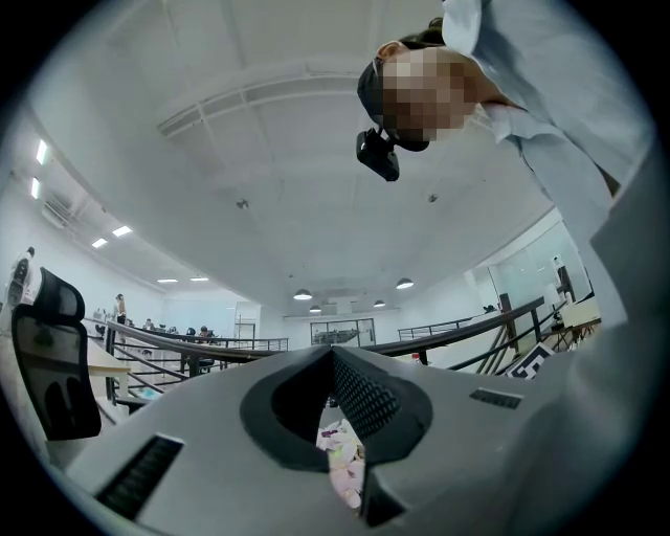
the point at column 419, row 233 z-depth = 4.23 meters
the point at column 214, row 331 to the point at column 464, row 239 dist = 8.03 meters
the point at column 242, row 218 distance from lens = 3.19 meters
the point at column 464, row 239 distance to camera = 3.38 meters
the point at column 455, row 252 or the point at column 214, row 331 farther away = The point at column 214, row 331
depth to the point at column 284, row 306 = 6.74 meters
